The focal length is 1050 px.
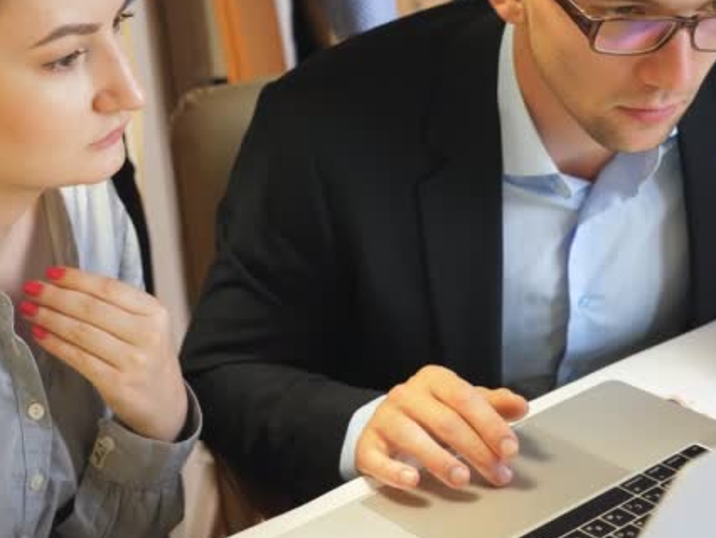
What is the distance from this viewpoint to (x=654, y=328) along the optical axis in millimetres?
1214

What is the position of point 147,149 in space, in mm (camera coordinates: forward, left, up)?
(2301, 467, 265)

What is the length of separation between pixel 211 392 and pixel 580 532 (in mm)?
468

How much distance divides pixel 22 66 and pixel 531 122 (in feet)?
1.77

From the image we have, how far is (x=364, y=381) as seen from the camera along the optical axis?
122 cm

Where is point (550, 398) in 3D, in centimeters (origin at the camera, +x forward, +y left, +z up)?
(98, -18, -12)

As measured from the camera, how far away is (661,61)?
96cm

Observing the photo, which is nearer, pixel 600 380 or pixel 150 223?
pixel 600 380

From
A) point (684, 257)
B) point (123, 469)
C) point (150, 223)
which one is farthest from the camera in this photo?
point (150, 223)

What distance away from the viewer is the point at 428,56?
1135 millimetres

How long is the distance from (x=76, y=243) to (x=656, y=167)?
62cm

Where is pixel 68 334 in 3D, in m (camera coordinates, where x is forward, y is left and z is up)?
(0.89, 0.25, -0.06)

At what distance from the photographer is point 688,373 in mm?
1043

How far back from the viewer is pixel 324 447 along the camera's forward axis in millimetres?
1015

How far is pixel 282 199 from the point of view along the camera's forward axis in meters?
1.11

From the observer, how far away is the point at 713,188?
1.15 meters

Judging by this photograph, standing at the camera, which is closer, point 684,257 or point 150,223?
point 684,257

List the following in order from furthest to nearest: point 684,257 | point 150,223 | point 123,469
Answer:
point 150,223, point 684,257, point 123,469

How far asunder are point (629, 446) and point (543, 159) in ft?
1.11

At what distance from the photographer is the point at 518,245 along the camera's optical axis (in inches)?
44.2

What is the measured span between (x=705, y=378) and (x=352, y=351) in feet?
1.26

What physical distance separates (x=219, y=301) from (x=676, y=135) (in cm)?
52
